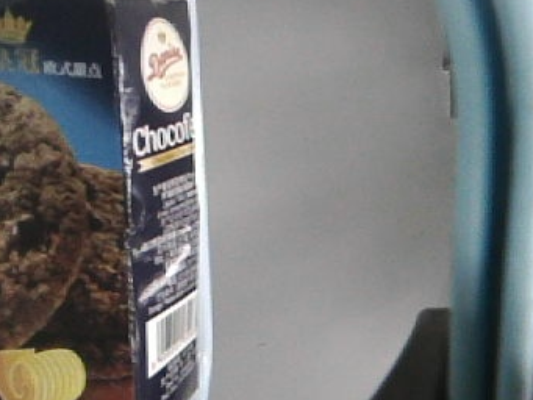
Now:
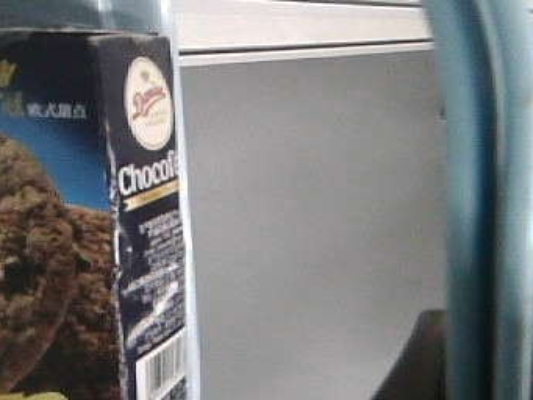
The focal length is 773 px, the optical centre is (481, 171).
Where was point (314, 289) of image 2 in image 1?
[315, 228]
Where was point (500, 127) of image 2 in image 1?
moved
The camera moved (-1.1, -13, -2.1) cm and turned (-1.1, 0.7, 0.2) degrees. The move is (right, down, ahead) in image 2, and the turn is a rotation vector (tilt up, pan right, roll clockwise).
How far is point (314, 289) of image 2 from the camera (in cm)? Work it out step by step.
Same point in image 1: (315, 228)
Lens distortion: small
Without the rotation = (315, 228) rotated by (1.1, -0.7, -0.2) degrees = (305, 214)
Disparity in y = 214 - 289 = -75 px
Pixels from centre = 214 - 171 = 43 px
Depth = (focal length * move down - pixels from centre * move ahead) / disparity = (773 * (-13) - 43 * (-2.1)) / (-75) = (-10049 - (-90.3)) / (-75) = -9958.7 / (-75) = 132.8 cm
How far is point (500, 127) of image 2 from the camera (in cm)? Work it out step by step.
Same point in image 1: it moved, so can't triangulate
Estimated depth ~ 8.2 cm
